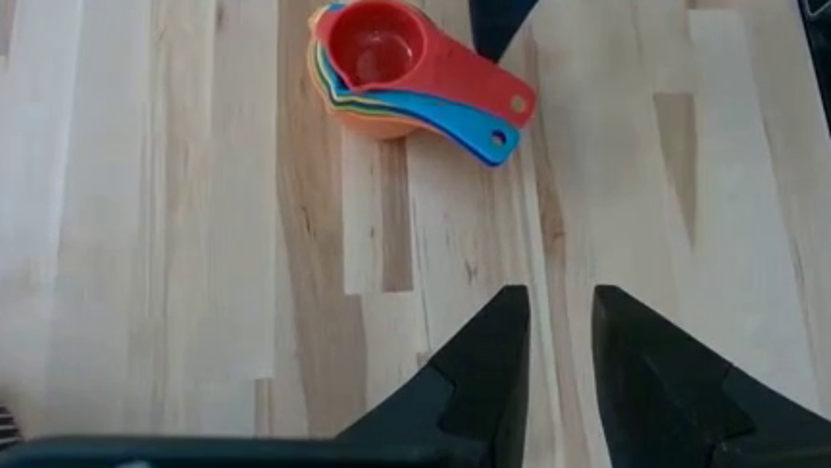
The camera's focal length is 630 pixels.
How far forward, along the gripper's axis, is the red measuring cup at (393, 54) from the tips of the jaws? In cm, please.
About 31.3 centimetres.
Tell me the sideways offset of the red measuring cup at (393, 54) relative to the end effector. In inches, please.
Left by 3.4 inches.
